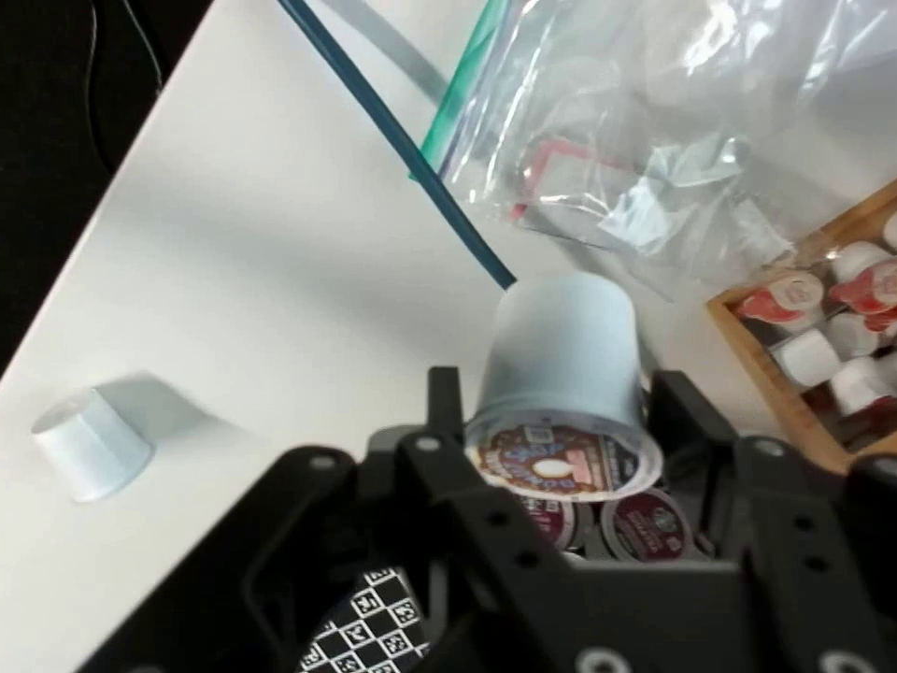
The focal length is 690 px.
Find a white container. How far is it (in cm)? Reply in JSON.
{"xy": [98, 454], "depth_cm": 36.0}
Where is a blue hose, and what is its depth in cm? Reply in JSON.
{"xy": [376, 104], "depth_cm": 28.3}
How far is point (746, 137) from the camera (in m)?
0.34
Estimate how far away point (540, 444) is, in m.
0.16
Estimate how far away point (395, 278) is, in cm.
36.0
